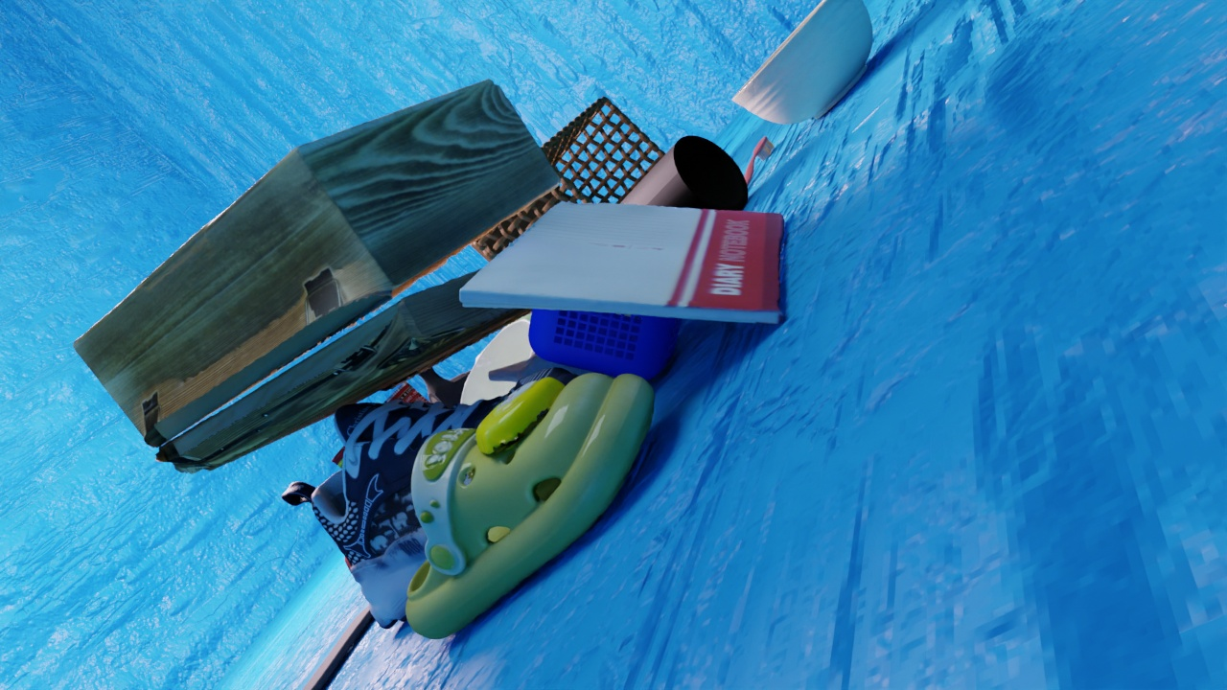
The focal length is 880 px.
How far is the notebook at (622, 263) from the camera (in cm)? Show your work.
Edges: (458, 292), (781, 310)
Actual size across the view ~ 18.3 cm
Size in the image = sqrt((781 - 458)**2 + (310 - 292)**2) = 324 px
Depth = focal length * actual size / size in the image = 880 * 18.3 / 324 = 49.7 cm
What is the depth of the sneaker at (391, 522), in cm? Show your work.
Edges: (497, 396), (391, 627)
Actual size across the view ~ 16.5 cm
Size in the image = sqrt((497 - 391)**2 + (627 - 396)**2) = 254 px
Depth = focal length * actual size / size in the image = 880 * 16.5 / 254 = 57.2 cm
